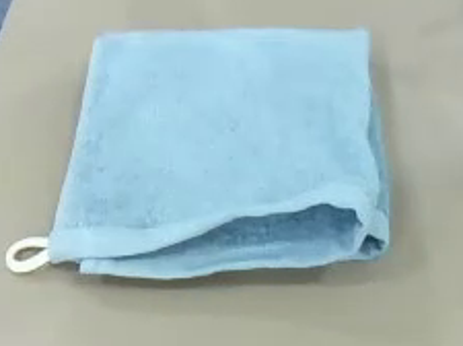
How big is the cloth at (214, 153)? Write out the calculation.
Real size ≈ 18.7 cm
Edges: (73, 153), (383, 153)
Size in pixels = 383 − 73 = 310 px
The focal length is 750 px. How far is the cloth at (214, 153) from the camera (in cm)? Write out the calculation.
Depth = focal length × real size ÷ size in pixels = 750 × 18.7 ÷ 310 = 45.2 cm
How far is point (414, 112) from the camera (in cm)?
45.9
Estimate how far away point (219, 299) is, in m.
0.386
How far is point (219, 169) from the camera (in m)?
0.430
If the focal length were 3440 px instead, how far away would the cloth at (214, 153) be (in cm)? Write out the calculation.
Depth = focal length × real size ÷ size in pixels = 3440 × 18.7 ÷ 310 = 207.5 cm
